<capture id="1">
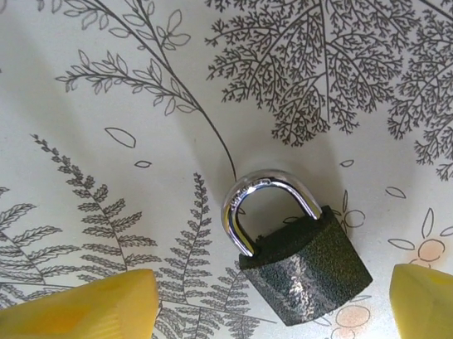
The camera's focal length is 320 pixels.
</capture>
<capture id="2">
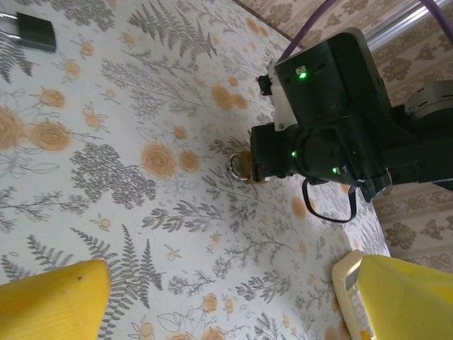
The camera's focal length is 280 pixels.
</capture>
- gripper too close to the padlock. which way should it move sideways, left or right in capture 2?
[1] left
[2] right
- [2]
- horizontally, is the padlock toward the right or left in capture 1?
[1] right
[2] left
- [1]
